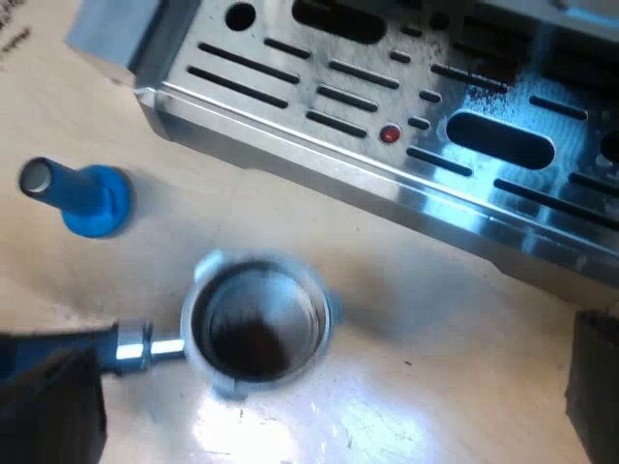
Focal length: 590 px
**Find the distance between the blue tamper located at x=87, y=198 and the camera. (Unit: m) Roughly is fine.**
About 0.38 m.

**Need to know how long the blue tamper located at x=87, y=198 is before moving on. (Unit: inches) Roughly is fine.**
I'd put the blue tamper located at x=87, y=198 at 3 in.

